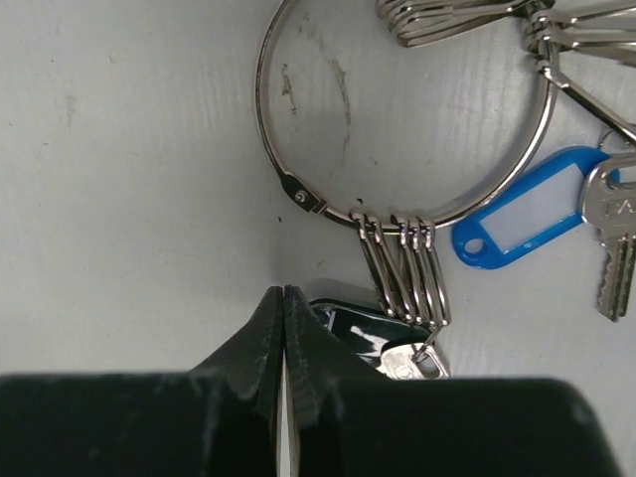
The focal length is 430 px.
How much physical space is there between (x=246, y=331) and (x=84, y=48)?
0.11 m

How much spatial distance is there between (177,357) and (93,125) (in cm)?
9.8

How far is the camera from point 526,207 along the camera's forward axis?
0.13 meters

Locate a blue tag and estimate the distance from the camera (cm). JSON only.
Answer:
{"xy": [517, 223], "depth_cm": 13.5}

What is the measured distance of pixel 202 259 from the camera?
0.519 ft

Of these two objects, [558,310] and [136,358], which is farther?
[136,358]

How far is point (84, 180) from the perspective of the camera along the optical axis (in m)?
0.15

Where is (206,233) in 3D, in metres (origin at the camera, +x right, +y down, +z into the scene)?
(-0.041, -0.002, 0.154)

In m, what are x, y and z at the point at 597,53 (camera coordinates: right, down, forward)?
(0.072, -0.048, 0.116)

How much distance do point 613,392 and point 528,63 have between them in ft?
0.37

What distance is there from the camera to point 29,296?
18.0cm

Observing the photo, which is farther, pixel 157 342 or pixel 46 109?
pixel 157 342

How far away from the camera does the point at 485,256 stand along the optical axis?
140mm

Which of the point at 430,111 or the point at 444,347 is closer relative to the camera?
the point at 430,111

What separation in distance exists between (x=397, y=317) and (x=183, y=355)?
3.58 inches

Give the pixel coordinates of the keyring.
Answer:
[262,109]

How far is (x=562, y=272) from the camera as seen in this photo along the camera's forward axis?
139 mm

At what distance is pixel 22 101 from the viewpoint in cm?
14.6

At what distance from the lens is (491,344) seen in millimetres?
152
